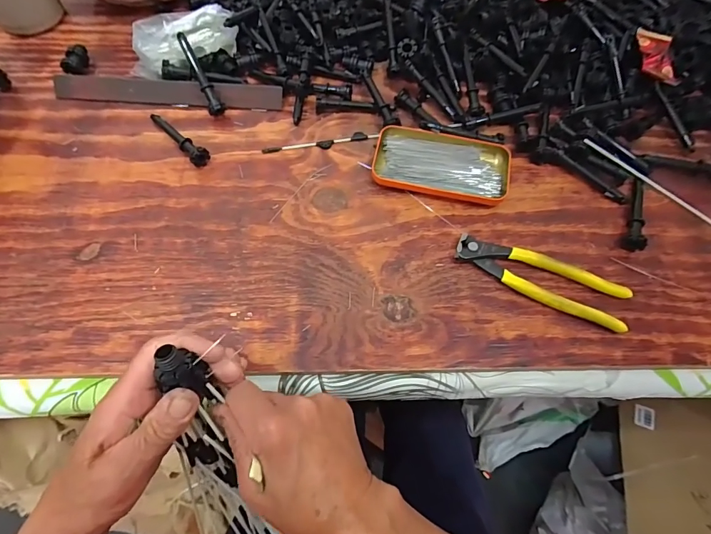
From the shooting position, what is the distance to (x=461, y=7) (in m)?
0.51

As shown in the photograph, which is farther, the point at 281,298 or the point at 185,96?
the point at 185,96

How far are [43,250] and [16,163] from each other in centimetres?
12.4

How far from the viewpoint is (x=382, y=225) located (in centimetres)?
42.0

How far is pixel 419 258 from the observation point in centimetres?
40.5

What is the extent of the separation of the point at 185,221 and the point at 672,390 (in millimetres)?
504

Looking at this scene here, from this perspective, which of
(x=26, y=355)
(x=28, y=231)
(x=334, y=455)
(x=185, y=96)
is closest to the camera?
(x=334, y=455)

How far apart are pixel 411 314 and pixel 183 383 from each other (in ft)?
0.68

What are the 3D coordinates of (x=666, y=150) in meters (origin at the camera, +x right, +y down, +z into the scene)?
(0.377, -0.141, 0.488)

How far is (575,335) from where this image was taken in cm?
38.0

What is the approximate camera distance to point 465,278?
1.306 feet

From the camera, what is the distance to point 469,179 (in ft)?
1.45

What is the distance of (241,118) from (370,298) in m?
0.28

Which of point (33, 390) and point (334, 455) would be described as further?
point (33, 390)

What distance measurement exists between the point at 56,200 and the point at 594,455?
3.831ft

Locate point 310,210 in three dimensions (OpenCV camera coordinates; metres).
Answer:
(-0.048, -0.059, 0.425)

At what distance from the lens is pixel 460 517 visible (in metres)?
0.49

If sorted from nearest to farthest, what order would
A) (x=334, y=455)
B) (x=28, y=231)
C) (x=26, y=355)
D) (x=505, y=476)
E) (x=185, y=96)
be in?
(x=334, y=455) < (x=26, y=355) < (x=28, y=231) < (x=185, y=96) < (x=505, y=476)

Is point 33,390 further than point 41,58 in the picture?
No

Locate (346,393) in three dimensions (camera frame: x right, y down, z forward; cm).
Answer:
(-0.8, 11.5, 36.7)

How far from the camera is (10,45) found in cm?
53.2

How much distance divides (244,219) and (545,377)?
0.33 metres

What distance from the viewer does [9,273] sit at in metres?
0.39
